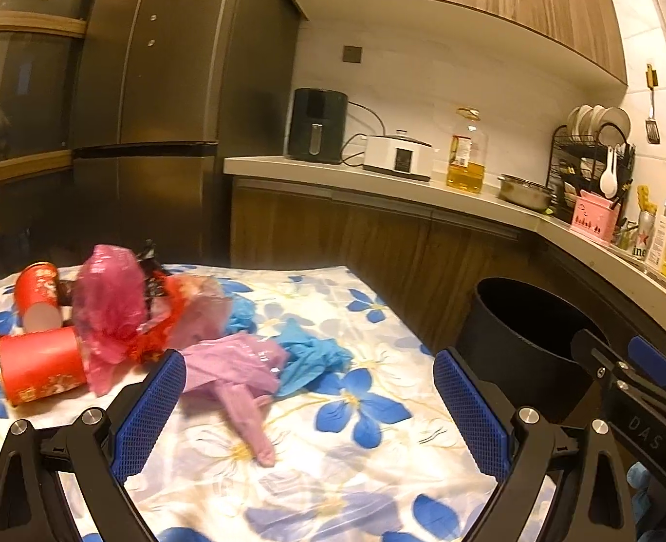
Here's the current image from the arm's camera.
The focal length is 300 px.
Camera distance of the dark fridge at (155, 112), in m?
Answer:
About 0.693 m
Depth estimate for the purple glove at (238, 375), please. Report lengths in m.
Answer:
About 0.206 m
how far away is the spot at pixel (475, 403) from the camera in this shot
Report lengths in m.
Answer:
About 0.077 m
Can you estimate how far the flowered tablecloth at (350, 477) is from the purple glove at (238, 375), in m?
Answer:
About 0.114 m
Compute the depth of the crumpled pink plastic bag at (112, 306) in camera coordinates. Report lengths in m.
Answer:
About 0.194 m
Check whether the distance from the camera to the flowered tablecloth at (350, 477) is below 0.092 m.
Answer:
No
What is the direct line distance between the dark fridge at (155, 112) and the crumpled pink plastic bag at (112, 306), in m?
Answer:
About 0.790 m
